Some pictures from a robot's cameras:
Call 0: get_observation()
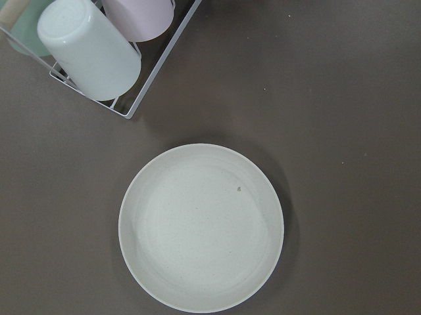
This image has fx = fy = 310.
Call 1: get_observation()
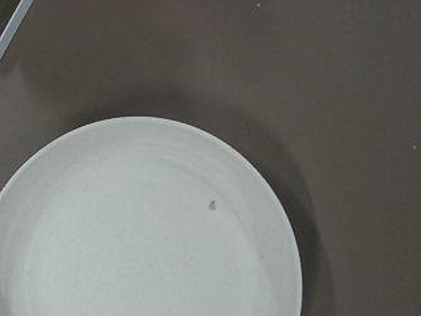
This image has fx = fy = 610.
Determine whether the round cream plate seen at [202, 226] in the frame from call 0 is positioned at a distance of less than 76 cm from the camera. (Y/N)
Y.
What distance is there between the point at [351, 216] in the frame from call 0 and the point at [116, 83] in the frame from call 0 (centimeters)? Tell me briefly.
Somewhere around 31.4 cm.
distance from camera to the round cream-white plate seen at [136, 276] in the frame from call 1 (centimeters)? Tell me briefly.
39.1 cm or so.
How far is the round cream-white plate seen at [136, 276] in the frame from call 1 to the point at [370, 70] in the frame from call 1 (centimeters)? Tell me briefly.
They're about 20.2 cm apart.
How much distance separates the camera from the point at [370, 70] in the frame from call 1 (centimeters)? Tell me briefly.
Roughly 40.5 cm from the viewpoint.
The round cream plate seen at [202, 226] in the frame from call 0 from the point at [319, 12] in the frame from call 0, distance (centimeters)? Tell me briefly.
Somewhere around 33.0 cm.
